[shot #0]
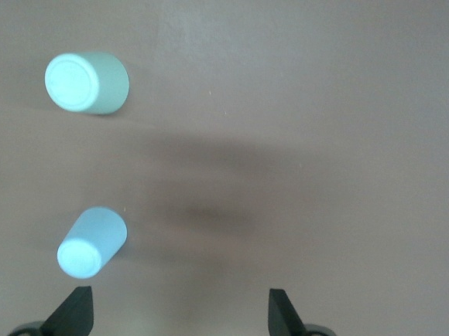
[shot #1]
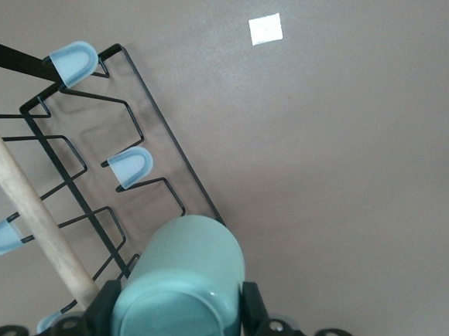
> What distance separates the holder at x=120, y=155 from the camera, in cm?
17.7 centimeters
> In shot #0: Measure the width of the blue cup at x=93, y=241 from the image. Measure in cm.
6.6 centimeters
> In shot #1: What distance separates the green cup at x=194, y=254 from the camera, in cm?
15.0 centimeters
